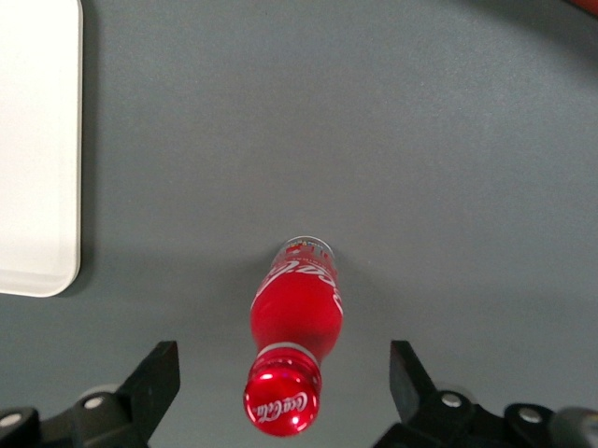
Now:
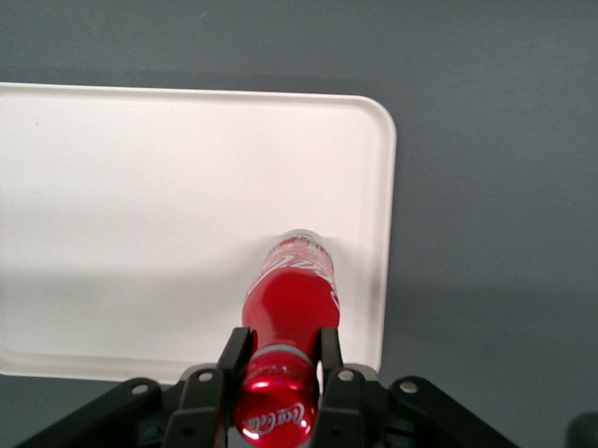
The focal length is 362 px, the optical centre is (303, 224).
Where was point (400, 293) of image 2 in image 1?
[104, 194]
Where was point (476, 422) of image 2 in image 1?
on the gripper
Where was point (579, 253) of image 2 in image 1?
[300, 161]
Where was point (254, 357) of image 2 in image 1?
on the gripper
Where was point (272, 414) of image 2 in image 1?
moved
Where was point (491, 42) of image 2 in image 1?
out of view
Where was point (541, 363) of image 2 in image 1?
[260, 283]
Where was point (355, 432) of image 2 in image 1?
on the gripper
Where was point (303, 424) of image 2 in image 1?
moved
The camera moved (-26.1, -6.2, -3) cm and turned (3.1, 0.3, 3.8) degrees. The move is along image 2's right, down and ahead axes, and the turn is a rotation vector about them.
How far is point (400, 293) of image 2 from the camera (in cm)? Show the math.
In image 1: (104, 194)
Lens distortion: small
Without the rotation = (104, 194) rotated by (-3.1, -0.3, -3.8) degrees = (101, 227)
Disparity in x = 101 - 400 = -299 px
Pixels from centre = 101 - 303 = -202 px
Depth = (focal length · move right - pixels from centre · move ahead) / disparity = (362 · (-26.1) - (-202) · (-3)) / (-299) = (-9448.2 - 606) / (-299) = -10054.2 / (-299) = 33.6 cm
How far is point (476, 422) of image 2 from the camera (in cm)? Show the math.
In image 1: it moves with the camera, so can't triangulate
Estimated depth ≈ 8.6 cm
